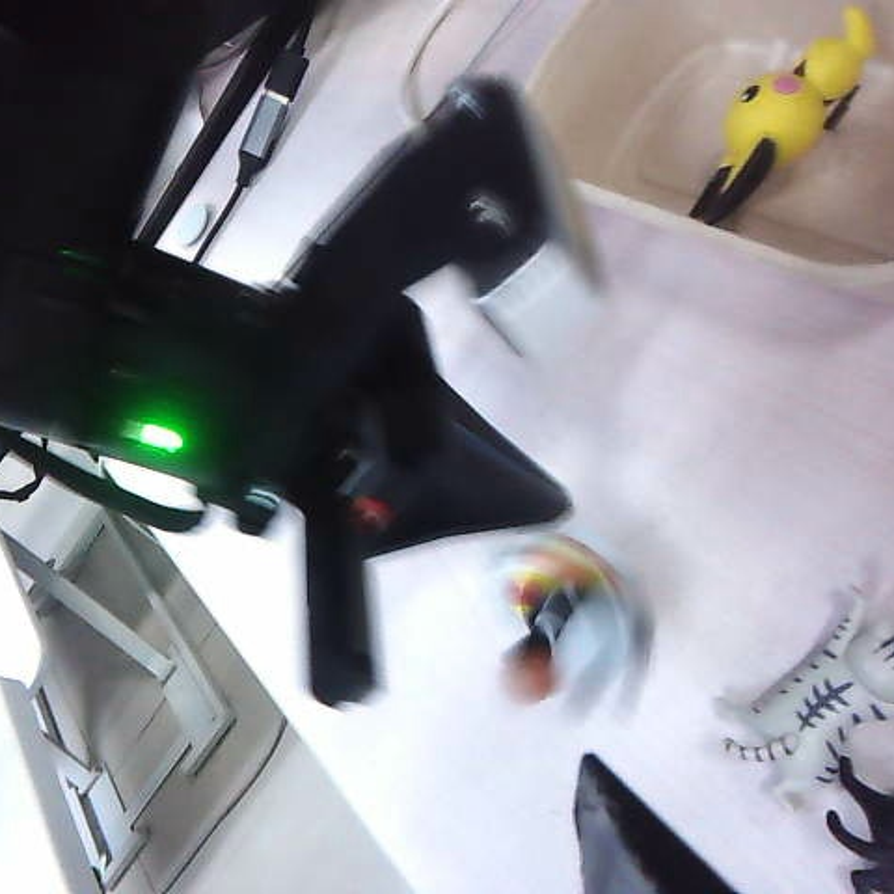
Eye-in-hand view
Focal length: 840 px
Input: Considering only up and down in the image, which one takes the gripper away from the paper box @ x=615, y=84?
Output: Down
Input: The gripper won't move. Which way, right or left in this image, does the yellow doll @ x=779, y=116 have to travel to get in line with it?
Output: Left
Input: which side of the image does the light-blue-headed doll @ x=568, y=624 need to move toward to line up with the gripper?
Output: Left
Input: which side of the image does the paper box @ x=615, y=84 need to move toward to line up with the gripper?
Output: Left
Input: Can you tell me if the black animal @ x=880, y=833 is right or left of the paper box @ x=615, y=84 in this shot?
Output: Right
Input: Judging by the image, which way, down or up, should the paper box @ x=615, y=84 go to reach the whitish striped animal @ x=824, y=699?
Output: Down
